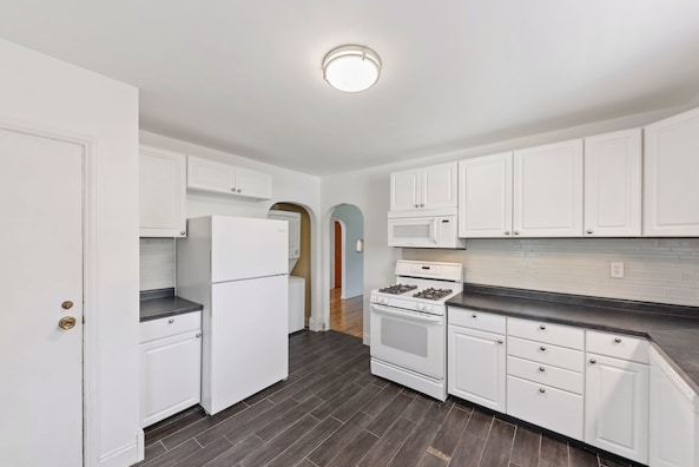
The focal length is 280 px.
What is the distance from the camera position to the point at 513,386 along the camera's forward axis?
2114mm

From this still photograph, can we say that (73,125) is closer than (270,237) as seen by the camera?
Yes

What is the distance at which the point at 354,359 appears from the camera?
10.8ft

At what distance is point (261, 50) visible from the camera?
4.77ft

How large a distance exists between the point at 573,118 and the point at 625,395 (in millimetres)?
2024

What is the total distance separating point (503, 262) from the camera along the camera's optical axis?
2752 millimetres

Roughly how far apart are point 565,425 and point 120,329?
3.04 metres

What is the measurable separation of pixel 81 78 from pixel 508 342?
3.34m

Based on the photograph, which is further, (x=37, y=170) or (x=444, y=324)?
(x=444, y=324)

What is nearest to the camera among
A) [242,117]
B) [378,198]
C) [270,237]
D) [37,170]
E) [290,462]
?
[37,170]

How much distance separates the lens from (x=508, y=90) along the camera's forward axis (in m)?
1.83

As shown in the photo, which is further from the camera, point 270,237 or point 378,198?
point 378,198

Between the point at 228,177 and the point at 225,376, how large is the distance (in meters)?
1.90

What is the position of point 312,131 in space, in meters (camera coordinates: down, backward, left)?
(-0.93, -2.54, 0.34)

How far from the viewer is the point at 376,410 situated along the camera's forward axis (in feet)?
7.62

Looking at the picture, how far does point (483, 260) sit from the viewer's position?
2874 mm

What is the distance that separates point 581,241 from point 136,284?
3459 mm

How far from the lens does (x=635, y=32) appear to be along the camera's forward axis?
130cm

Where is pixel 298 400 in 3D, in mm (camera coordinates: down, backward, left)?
(1514, -2471, 460)

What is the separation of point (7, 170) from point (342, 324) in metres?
4.05

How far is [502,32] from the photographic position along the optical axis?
4.31ft

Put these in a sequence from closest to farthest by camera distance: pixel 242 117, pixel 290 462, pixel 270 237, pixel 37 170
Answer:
pixel 37 170 < pixel 290 462 < pixel 242 117 < pixel 270 237

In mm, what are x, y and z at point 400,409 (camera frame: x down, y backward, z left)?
(1516, -2339, -435)
